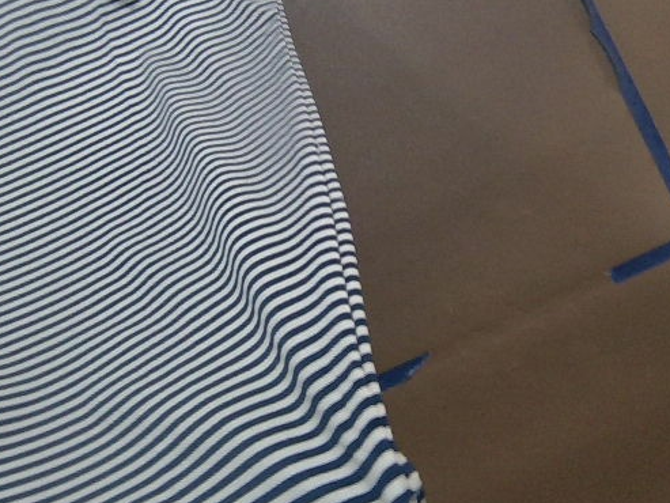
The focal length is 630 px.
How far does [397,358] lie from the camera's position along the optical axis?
15.49 inches

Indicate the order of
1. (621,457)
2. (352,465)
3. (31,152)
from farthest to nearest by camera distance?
1. (621,457)
2. (31,152)
3. (352,465)

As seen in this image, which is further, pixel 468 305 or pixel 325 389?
pixel 468 305

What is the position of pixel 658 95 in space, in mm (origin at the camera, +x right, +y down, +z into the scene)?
(204, -98, 387)

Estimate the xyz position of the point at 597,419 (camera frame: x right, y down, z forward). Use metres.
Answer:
(0.161, 0.103, 0.385)

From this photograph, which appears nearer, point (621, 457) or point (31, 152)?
point (31, 152)

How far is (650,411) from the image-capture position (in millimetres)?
383

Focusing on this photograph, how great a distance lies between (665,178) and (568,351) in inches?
4.87

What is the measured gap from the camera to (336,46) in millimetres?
402

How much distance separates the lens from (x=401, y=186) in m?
0.397

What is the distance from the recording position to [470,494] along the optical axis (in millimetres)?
389

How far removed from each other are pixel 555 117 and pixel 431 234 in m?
0.108

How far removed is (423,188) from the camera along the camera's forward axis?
1.298 feet

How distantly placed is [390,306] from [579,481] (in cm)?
15.6

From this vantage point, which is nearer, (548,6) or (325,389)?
(325,389)

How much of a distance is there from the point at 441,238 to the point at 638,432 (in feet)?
0.552

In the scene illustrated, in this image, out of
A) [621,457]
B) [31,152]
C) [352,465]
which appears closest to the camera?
[352,465]

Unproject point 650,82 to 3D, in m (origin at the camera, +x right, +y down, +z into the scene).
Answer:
(0.199, -0.107, 0.388)

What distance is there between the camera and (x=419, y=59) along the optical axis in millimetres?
398

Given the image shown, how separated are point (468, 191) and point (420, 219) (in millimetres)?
35

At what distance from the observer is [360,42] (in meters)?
0.401

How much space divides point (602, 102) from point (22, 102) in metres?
0.352

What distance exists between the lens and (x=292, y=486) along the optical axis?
23.2 cm
